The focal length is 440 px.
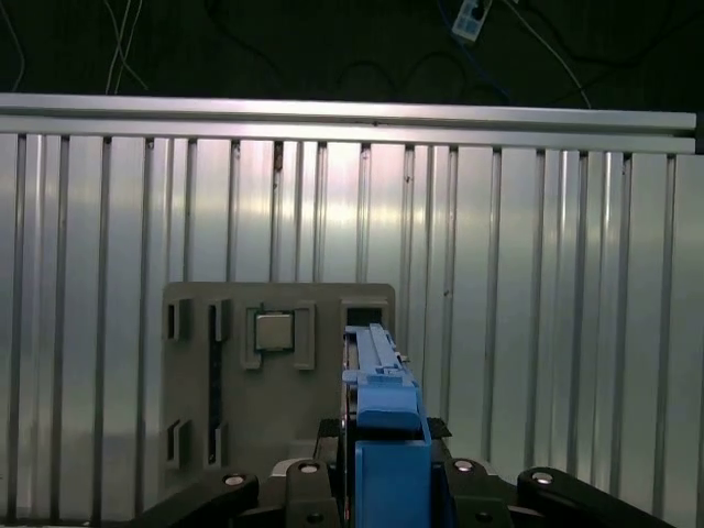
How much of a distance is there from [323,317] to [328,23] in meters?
1.128

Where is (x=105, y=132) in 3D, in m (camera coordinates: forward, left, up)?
(0.401, 0.228, 0.128)

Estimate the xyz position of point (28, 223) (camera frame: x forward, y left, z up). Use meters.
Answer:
(0.402, 0.301, 0.044)

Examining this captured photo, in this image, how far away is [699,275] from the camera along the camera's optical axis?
39.4 cm

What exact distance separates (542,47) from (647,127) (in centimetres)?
102.0

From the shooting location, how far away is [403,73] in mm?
1233

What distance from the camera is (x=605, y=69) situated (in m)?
1.232

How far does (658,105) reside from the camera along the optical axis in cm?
123.2

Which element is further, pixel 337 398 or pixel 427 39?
pixel 427 39

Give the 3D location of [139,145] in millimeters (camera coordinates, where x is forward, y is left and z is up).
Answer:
(401, 196, 116)

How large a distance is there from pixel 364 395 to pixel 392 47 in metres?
1.292

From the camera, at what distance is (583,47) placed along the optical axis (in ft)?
4.040

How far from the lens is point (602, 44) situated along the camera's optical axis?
4.040 feet

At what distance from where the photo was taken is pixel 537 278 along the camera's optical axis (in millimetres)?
398

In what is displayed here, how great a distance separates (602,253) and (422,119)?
20.5cm

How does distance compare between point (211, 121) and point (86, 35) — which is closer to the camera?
point (211, 121)

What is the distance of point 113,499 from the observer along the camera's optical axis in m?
0.402

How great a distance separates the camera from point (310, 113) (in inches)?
15.65

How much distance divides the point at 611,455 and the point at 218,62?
4.266ft

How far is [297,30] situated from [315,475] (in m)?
1.356

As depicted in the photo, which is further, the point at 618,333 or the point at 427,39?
the point at 427,39
